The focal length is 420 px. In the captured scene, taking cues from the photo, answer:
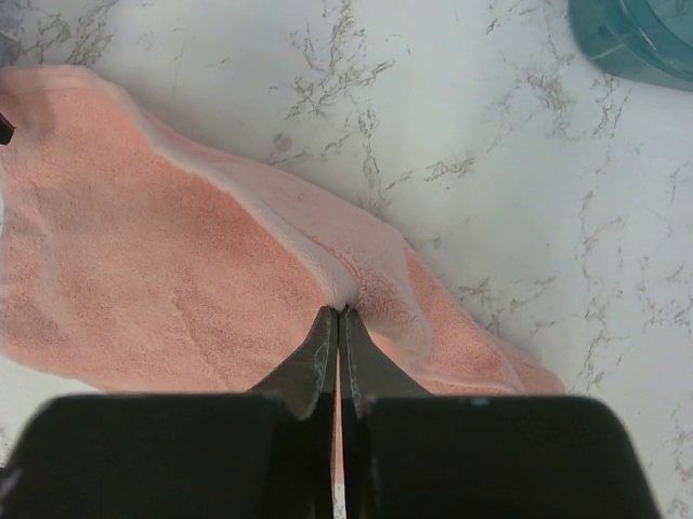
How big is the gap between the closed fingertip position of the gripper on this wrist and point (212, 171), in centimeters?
14.2

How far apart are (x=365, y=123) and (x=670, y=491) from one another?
0.394 meters

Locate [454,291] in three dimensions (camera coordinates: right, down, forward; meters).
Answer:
(0.083, 0.023, 0.320)

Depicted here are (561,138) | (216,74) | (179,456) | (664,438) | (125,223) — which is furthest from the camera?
(664,438)

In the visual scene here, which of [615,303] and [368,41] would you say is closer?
[368,41]

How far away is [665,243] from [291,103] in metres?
0.309

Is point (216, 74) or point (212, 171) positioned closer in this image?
point (212, 171)

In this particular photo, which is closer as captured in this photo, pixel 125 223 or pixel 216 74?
pixel 125 223

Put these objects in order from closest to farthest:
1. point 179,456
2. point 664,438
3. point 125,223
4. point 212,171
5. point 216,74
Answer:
point 179,456
point 212,171
point 125,223
point 216,74
point 664,438

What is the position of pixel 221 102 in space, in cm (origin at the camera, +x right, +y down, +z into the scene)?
(-8.6, -11.0, 29.3)

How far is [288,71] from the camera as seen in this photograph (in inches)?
11.60

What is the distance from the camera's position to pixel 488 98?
30.8cm

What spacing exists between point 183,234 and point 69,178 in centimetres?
9.0

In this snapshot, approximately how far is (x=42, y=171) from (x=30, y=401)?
0.541 feet

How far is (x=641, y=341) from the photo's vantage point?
337mm

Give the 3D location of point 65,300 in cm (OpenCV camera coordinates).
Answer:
(-17.5, 2.5, 26.3)

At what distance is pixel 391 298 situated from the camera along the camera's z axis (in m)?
0.174

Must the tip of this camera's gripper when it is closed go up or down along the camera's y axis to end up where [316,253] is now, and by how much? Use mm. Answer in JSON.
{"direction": "up", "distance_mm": 23}

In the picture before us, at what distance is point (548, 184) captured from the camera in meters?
0.318

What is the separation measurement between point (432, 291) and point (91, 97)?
25.6 cm

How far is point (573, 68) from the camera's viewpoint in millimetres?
311

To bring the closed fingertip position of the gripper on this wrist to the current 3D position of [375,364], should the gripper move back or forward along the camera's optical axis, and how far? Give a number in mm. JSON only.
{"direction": "back", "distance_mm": 55}

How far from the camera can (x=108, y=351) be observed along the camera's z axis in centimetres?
25.9

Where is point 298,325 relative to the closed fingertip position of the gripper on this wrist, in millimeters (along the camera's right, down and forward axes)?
(-28, 22, 124)

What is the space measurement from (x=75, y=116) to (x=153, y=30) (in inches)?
3.07

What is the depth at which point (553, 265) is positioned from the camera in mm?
325

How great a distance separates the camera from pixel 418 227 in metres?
0.312
